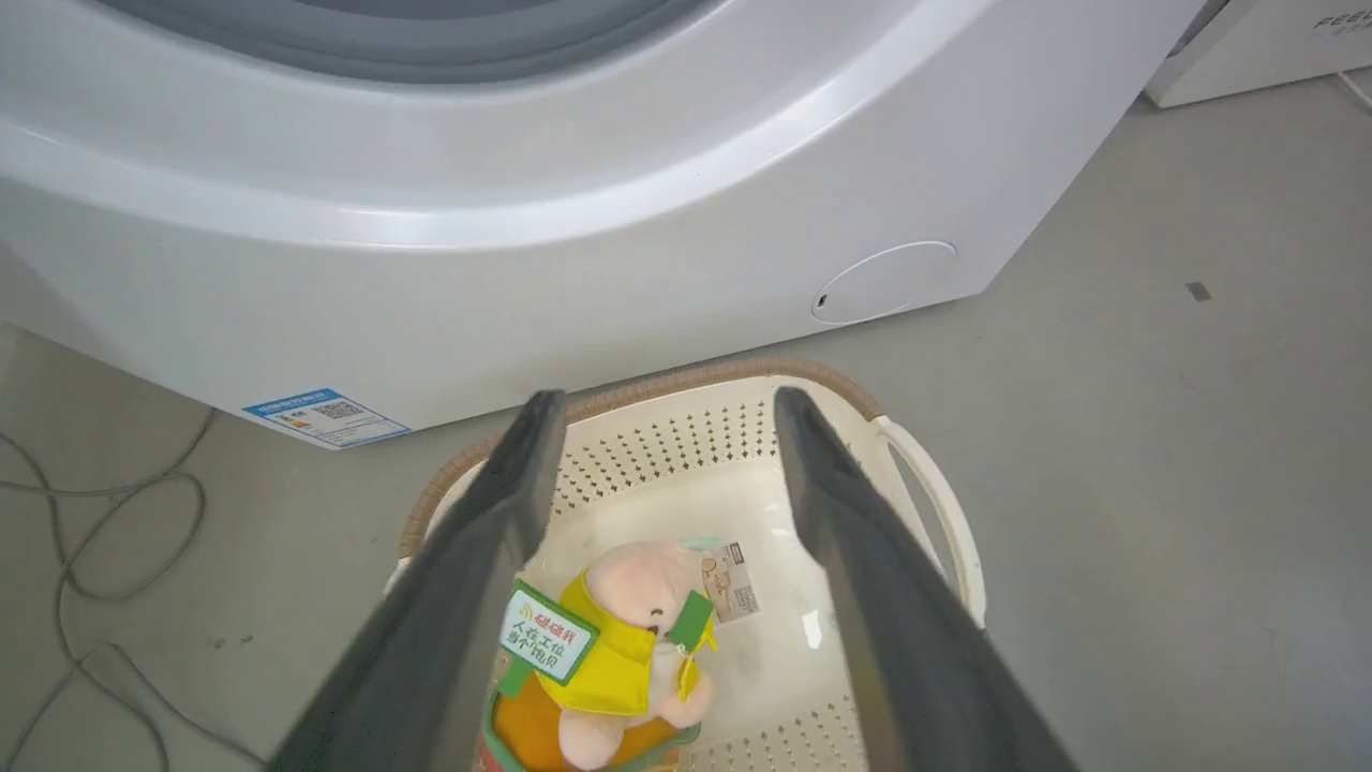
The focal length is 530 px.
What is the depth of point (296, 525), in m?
0.486
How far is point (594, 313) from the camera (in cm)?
35.9
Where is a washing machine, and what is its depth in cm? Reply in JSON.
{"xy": [378, 212], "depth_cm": 26.1}
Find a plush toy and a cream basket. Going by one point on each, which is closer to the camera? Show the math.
Plush toy: at (636, 684), depth ≈ 27.9 cm
Cream basket: at (669, 473), depth ≈ 42.4 cm
Depths: 27.9 < 42.4
Closer to the camera: plush toy
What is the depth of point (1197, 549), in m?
0.392
